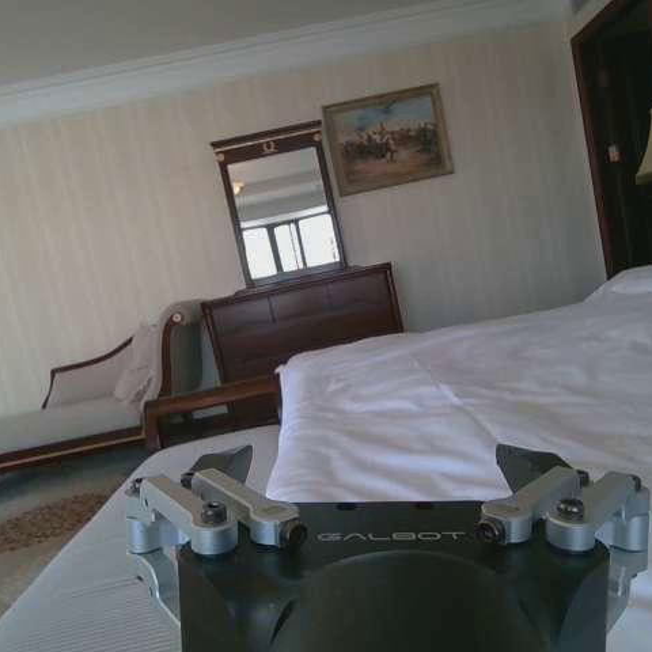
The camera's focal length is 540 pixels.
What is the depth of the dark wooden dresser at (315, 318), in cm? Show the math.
Real span: about 112.9 cm
Edge pixels: (212, 341), (397, 300)
Span in pixels = sqrt((397 - 212)^2 + (341 - 300)^2) = 189 px
Depth = focal length * real span / span in pixels = 540 * 112.9 / 189 = 322.6 cm
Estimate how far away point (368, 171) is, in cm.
363.2
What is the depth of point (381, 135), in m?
3.616
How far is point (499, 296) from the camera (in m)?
3.772
